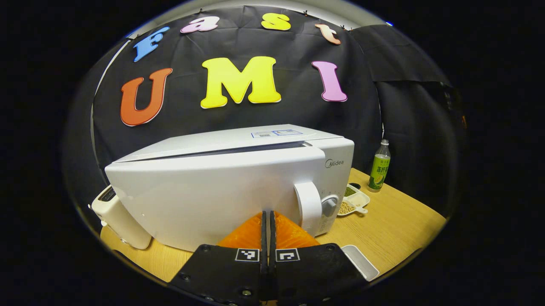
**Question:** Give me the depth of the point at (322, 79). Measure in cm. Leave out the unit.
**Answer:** 58.3

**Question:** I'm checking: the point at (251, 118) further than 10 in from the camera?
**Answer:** Yes

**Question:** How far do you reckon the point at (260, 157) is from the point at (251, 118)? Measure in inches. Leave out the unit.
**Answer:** 18.8

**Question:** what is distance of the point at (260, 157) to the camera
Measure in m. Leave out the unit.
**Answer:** 0.131

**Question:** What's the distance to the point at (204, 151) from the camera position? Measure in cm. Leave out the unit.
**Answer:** 15.1

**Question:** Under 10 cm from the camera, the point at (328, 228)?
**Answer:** No

